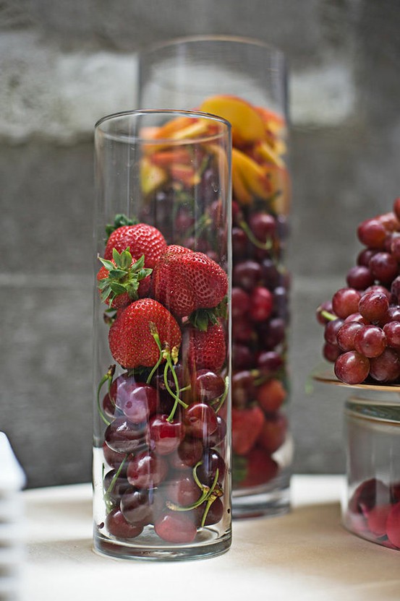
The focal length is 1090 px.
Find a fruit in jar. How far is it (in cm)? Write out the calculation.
Location: (139, 333)
Edges: (113, 357), (168, 311)
Apparent size = sqrt((168 - 113)^2 + (357 - 311)^2) = 72 px
Physical size ≈ 3.9 cm
Distance = focal length * physical size / apparent size = 1090 * 3.9 / 72 = 59.0 cm
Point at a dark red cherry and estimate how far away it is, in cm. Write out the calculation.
Location: (165, 434)
Edges: (165, 454), (166, 414)
Apparent size = sqrt((166 - 165)^2 + (454 - 414)^2) = 40 px
Physical size ≈ 2.2 cm
Distance = focal length * physical size / apparent size = 1090 * 2.2 / 40 = 60.0 cm
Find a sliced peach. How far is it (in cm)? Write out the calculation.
Location: (237, 118)
Edges: (210, 97), (264, 138)
Apparent size = sqrt((264 - 210)^2 + (138 - 97)^2) = 68 px
Physical size ≈ 4.6 cm
Distance = focal length * physical size / apparent size = 1090 * 4.6 / 68 = 73.7 cm
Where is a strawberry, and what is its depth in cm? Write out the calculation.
Location: (188, 281)
Edges: (153, 271), (226, 292)
Apparent size = sqrt((226 - 153)^2 + (292 - 271)^2) = 76 px
Physical size ≈ 4.2 cm
Distance = focal length * physical size / apparent size = 1090 * 4.2 / 76 = 60.2 cm
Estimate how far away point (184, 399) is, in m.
0.599
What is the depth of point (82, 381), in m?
0.877
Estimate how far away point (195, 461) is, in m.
0.601
